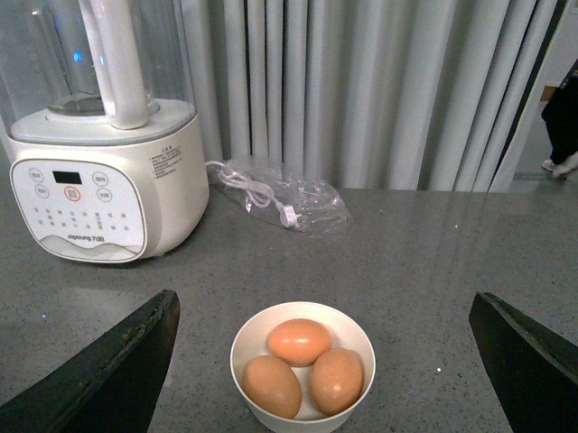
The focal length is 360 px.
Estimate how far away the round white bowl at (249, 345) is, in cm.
28.8
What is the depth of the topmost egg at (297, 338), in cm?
32.3
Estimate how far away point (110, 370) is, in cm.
6.9
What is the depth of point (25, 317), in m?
0.385
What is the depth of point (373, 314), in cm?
39.7
